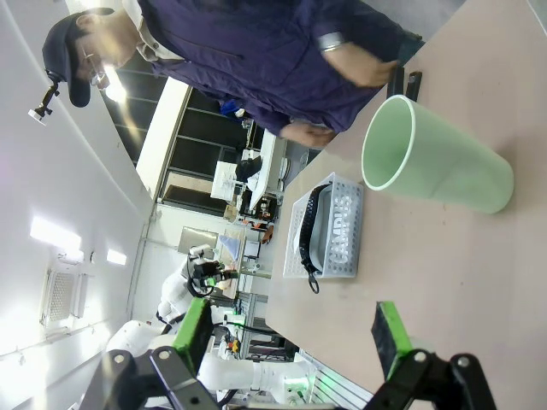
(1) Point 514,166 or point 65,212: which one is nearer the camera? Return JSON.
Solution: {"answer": "point 514,166"}
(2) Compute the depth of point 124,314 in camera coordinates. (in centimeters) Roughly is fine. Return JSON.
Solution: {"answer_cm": 479}
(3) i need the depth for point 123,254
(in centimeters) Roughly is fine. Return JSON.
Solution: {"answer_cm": 463}
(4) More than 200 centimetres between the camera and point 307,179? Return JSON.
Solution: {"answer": false}
